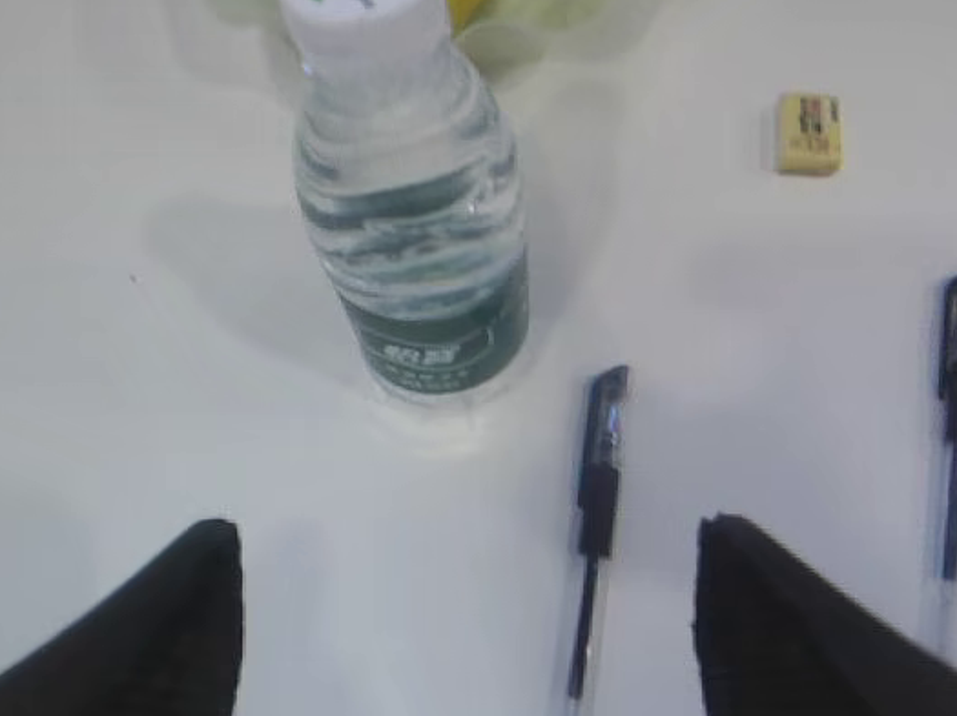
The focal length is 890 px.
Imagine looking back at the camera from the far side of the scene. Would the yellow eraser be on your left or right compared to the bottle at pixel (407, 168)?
left
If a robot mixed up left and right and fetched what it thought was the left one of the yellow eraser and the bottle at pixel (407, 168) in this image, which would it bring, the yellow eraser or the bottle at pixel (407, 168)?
the yellow eraser
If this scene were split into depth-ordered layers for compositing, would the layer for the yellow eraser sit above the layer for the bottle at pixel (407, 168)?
no
